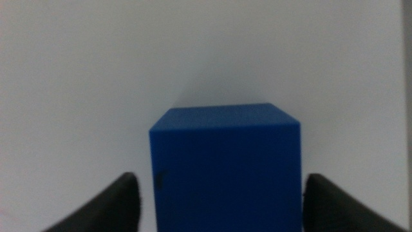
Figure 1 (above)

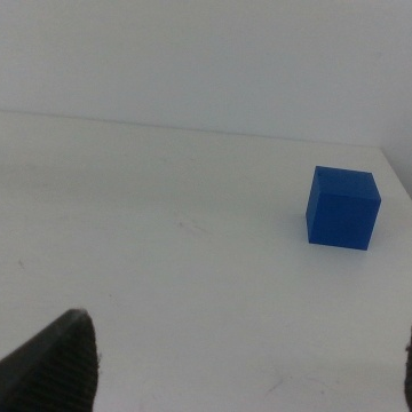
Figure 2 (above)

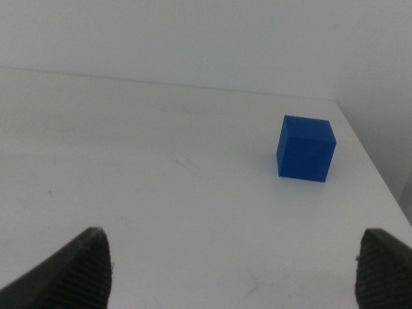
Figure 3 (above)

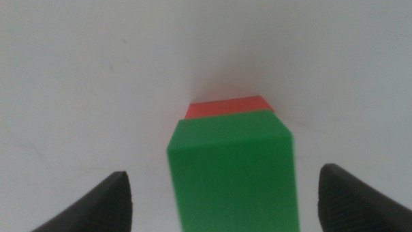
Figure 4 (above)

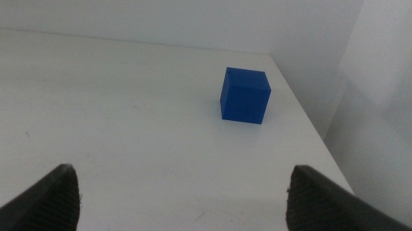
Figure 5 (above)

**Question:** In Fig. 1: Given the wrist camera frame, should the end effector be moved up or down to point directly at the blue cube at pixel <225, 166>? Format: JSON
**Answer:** {"estimate": "up"}

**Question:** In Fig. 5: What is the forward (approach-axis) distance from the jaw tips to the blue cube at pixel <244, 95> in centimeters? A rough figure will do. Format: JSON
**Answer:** {"estimate_cm": 30}

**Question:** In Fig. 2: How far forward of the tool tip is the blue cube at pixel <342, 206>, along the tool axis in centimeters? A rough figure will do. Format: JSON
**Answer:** {"estimate_cm": 31}

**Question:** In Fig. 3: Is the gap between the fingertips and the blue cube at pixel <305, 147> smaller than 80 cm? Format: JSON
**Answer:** {"estimate": true}

